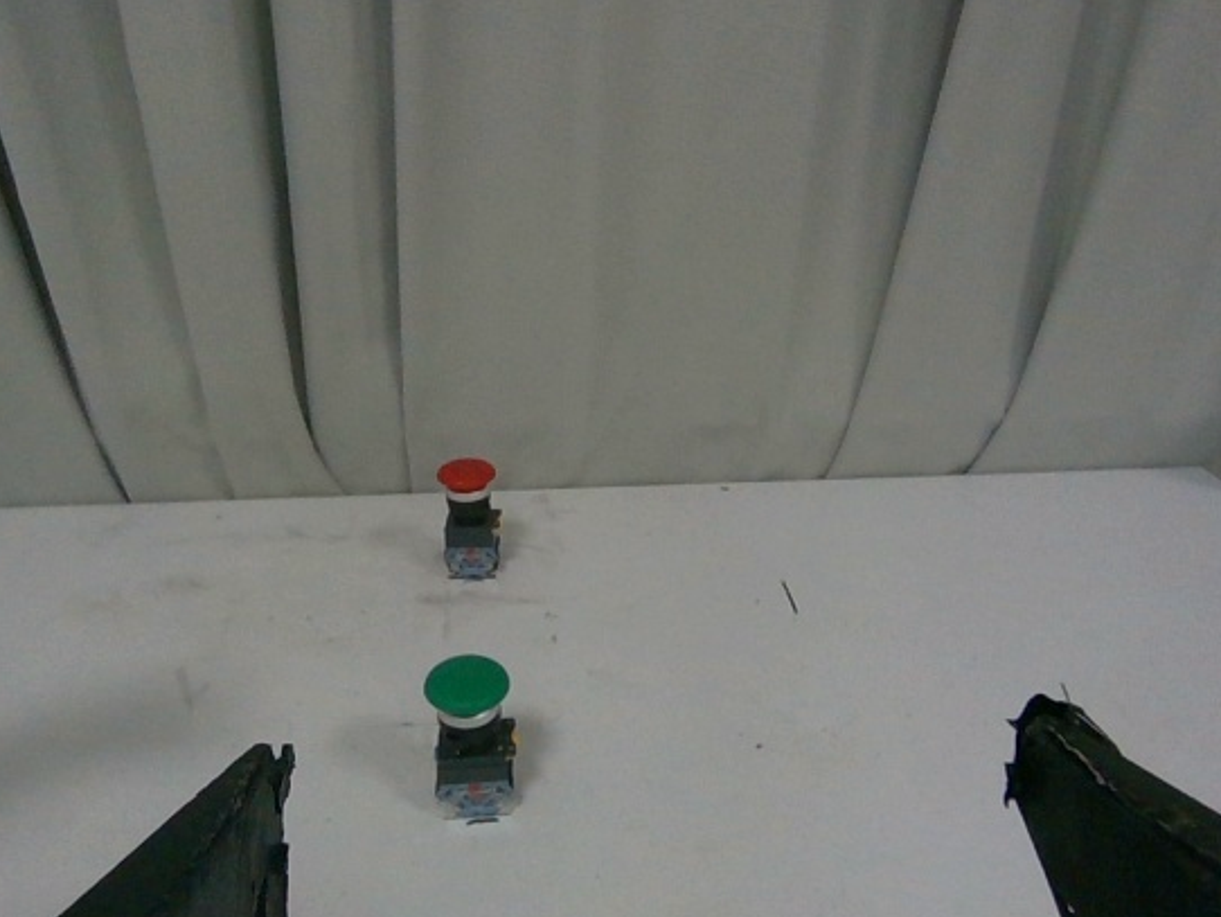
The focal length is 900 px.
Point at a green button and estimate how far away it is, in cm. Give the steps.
Location: (467, 683)
Edges: (428, 701), (503, 669)
Size in pixels = sqrt((503 - 428)**2 + (701 - 669)**2) = 82 px
Real size ~ 3.7 cm
Distance = focal length * real size / size in pixels = 900 * 3.7 / 82 = 40.6 cm
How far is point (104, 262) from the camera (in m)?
0.60
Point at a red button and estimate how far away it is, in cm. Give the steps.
Location: (467, 474)
Edges: (438, 475), (494, 475)
Size in pixels = 494 - 438 = 56 px
Real size ~ 3.7 cm
Distance = focal length * real size / size in pixels = 900 * 3.7 / 56 = 59.5 cm
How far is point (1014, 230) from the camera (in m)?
0.60
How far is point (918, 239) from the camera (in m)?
0.59
